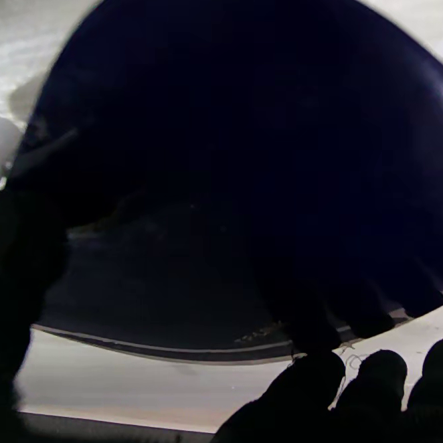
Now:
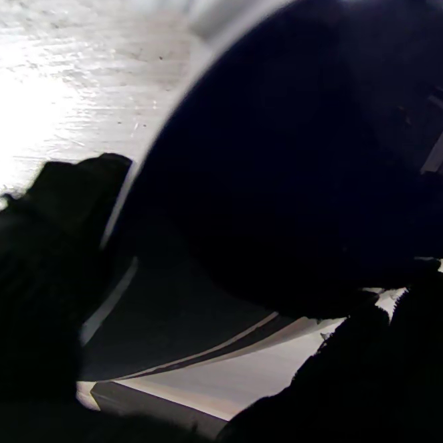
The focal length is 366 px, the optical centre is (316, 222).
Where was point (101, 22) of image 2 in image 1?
out of view
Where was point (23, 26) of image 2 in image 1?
out of view
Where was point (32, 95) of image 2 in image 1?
out of view
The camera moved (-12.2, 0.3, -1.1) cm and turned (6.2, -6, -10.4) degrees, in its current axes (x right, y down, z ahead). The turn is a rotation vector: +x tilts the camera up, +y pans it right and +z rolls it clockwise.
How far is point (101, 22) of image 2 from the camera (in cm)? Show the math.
Same point in image 1: out of view, so can't triangulate
Depth by eye ~ 13.3 cm
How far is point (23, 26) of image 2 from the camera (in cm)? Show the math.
Same point in image 1: out of view, so can't triangulate
Depth by eye ~ 14.2 cm
